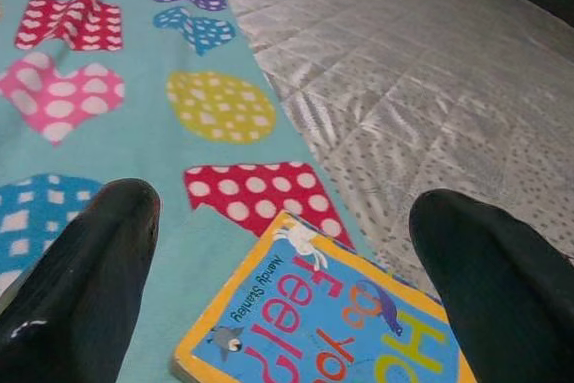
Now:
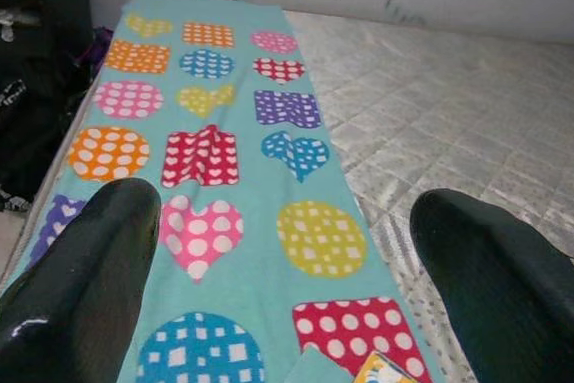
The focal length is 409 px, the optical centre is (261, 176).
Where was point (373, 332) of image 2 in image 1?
[283, 195]
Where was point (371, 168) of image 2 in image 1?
[282, 51]
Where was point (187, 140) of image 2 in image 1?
[55, 6]
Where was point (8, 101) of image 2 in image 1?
out of view
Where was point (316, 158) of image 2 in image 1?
[220, 36]
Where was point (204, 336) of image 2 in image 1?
[60, 200]
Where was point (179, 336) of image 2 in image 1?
[21, 200]
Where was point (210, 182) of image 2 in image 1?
[83, 47]
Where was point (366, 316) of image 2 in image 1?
[275, 180]
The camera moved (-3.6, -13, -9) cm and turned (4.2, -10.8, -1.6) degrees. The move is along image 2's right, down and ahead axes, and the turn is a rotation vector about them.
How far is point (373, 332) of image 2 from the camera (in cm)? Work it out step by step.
Match in image 1: (283, 195)
Lens distortion: small
Corrected for the turn = (283, 195) rotated by (-4.2, 10.8, 1.6) degrees = (361, 228)
Parallax in y = 228 - 332 = -104 px
Pixels from centre = 228 - 176 = 52 px
Depth = (focal length * move down - pixels from centre * move ahead) / parallax = (409 * (-13) - 52 * (-9)) / (-104) = (-5317 - (-468)) / (-104) = -4849 / (-104) = 46.6 cm
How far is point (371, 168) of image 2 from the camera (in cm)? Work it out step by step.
Match in image 1: (282, 51)
Lens distortion: small
Corrected for the turn = (282, 51) rotated by (-4.2, 10.8, 1.6) degrees = (363, 82)
Parallax in y = 82 - 168 = -86 px
Pixels from centre = 82 - 176 = -94 px
Depth = (focal length * move down - pixels from centre * move ahead) / parallax = (409 * (-13) - (-94) * (-9)) / (-86) = (-5317 - 846) / (-86) = -6163 / (-86) = 71.7 cm
